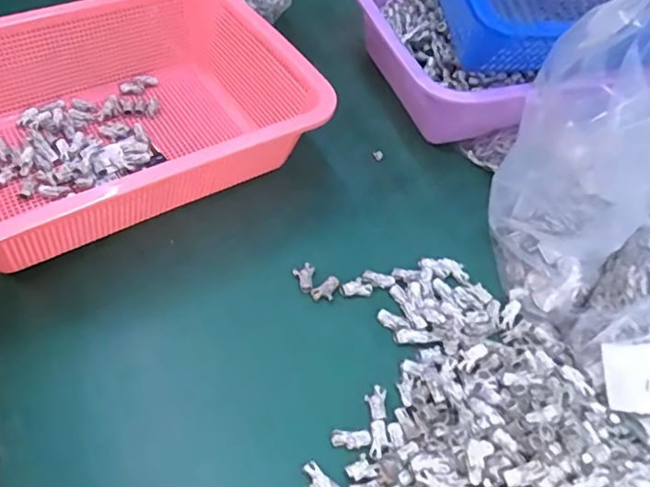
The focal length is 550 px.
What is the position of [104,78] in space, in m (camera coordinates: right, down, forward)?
(-0.203, -0.152, 0.479)

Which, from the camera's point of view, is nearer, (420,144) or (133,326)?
(133,326)

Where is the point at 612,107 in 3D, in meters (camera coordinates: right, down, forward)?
(0.203, -0.099, 0.418)

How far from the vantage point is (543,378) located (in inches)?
14.52

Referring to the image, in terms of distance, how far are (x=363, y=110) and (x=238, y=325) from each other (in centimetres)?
25.4

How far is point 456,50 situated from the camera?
19.36 inches

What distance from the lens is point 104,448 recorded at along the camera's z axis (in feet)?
1.073

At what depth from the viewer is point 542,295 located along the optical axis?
1.402 feet

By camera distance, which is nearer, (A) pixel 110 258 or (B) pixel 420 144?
(A) pixel 110 258

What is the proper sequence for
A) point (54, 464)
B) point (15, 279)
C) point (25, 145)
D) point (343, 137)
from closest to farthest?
point (54, 464) < point (15, 279) < point (25, 145) < point (343, 137)

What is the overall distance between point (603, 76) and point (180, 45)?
35.2 cm

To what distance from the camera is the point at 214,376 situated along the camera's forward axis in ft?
1.189

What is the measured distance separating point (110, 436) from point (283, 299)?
14.3 cm

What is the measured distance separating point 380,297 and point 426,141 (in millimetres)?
178

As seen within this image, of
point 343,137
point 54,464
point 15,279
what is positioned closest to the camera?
point 54,464

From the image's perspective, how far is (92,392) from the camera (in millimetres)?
343

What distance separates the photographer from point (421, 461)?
0.332m

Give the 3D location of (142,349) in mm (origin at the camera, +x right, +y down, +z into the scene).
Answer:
(-122, 70, 364)

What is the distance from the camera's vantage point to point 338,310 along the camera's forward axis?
1.331ft

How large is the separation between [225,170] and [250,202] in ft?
0.175

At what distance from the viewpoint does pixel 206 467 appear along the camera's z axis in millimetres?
335

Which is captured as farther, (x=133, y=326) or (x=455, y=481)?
(x=133, y=326)

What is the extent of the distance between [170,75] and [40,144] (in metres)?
0.149
